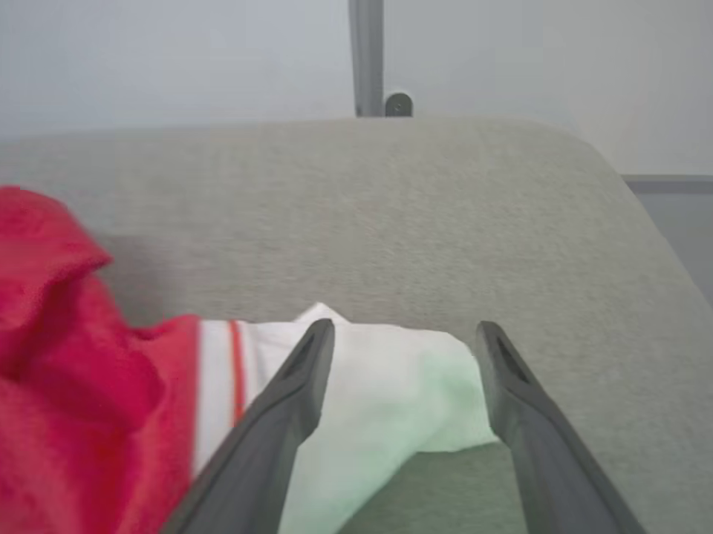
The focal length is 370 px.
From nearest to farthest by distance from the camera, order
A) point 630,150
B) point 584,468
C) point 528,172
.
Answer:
point 584,468 < point 528,172 < point 630,150

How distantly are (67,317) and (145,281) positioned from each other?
76 millimetres

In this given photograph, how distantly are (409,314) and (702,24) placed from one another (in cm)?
72.6

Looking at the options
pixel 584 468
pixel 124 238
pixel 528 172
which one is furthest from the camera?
pixel 528 172

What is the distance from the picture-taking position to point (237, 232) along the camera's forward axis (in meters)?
0.24

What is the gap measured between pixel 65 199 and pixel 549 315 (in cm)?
31.7

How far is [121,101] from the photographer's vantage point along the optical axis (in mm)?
479

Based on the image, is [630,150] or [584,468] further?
[630,150]

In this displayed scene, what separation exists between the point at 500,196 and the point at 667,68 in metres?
0.59

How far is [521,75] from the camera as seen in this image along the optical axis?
554 millimetres

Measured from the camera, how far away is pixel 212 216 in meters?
0.24

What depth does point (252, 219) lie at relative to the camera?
24.3 centimetres

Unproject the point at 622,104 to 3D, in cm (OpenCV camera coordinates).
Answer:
(48.0, -29.6, 61.0)

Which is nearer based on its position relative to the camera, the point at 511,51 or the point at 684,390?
the point at 684,390

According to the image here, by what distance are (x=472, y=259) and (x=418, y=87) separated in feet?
1.44

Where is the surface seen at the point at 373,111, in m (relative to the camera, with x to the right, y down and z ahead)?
(0.027, -0.239, 0.567)

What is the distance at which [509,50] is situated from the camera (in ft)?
1.71

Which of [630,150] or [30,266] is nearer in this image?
[30,266]

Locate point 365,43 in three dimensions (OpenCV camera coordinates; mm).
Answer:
(11, -295, 482)

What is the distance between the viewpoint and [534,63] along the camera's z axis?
0.54 m

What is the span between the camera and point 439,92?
0.57 metres

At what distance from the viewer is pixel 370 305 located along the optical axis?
0.20m

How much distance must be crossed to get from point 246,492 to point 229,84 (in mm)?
507
